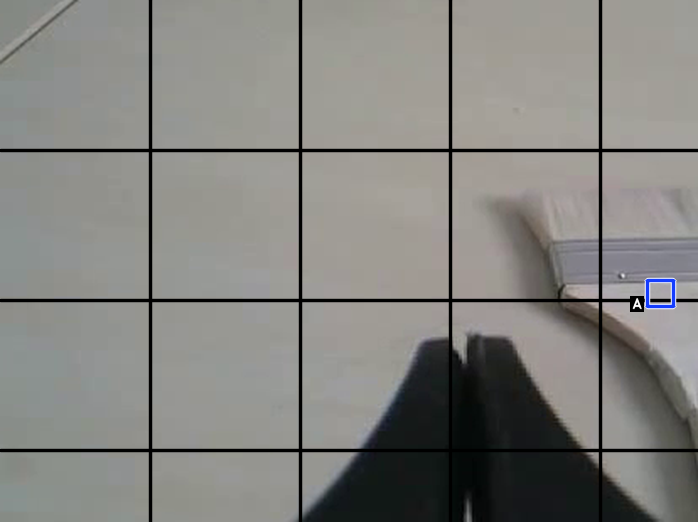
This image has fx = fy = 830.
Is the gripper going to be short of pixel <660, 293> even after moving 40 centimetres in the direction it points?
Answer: No.
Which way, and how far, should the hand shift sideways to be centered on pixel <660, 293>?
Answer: 9.0 centimetres right to line up with pixel <660, 293>.
